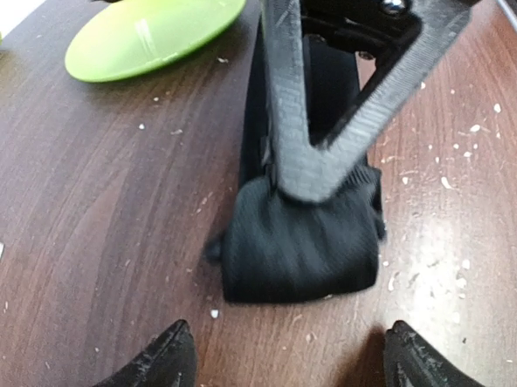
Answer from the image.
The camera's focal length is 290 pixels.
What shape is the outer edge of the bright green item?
Its visible edge is curved and rounded.
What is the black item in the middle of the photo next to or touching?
It is right up against a grey, angled metal-looking part.
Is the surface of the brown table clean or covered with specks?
The table is scattered with small pale specks.
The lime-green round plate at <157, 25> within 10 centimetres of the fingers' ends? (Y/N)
N
